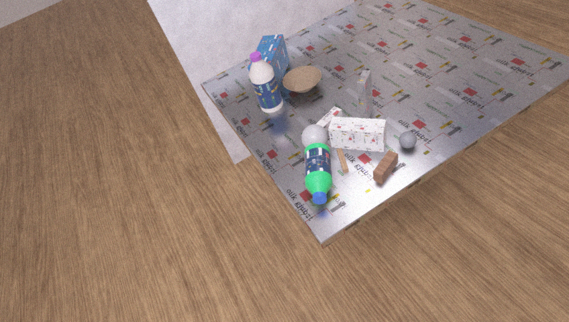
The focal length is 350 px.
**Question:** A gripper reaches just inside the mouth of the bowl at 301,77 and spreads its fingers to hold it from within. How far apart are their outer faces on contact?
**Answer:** 11.3 cm

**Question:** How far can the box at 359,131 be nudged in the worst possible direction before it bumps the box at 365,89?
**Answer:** 5.8 cm

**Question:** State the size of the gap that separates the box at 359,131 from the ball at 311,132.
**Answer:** 0.6 cm

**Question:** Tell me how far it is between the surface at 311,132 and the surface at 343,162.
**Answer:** 10.4 cm

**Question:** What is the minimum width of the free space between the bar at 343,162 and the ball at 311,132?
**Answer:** 2.7 cm

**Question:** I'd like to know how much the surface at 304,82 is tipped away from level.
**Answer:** 2°

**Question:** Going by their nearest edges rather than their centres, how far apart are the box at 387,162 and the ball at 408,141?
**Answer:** 3.8 cm

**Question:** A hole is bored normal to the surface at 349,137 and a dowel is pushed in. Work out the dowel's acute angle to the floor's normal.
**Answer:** 90°

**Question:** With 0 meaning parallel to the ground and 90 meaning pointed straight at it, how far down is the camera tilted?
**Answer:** 48°

